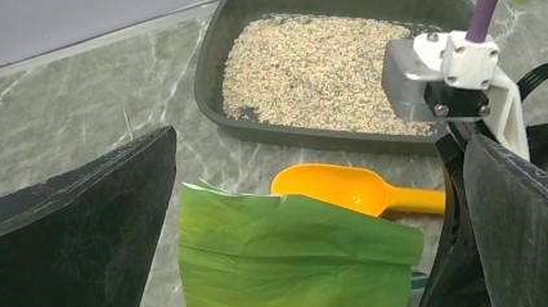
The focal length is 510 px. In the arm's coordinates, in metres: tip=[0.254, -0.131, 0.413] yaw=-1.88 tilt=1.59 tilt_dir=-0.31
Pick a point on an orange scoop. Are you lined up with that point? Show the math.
Orange scoop: at (356, 189)
Where the gripper would land if it went straight down: (317, 302)
Gap right in the picture ≈ 0.037 m
Gap up in the picture ≈ 0.183 m
Picture right, in the arm's axes = (cos(yaw), sin(yaw)) = (cos(-1.88), sin(-1.88)) = (-0.304, -0.953)
Picture up, in the arm's axes = (-sin(yaw), cos(yaw)) = (0.953, -0.304)
Move = gap right × picture right + gap up × picture up = 0.037 × (-0.304, -0.953) + 0.183 × (0.953, -0.304) = (0.163, -0.091) m
Target = tip + move = (0.254, -0.131) + (0.163, -0.091) = (0.417, -0.222) m
Distance to move = √(0.163² + (-0.091)²) = 0.187 m
Lined up (within 0.02 m)? 0.187 ≥ 0.02, so no
